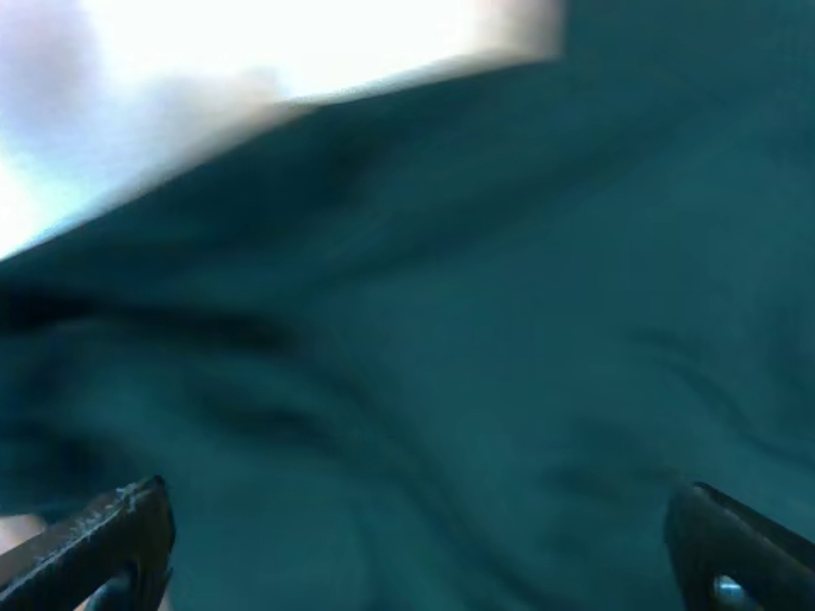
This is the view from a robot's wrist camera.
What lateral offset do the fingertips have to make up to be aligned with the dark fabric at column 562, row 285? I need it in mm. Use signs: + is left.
-49
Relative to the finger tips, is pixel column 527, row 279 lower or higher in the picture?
higher
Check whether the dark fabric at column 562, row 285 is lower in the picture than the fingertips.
no
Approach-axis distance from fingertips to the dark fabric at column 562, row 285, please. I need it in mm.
122
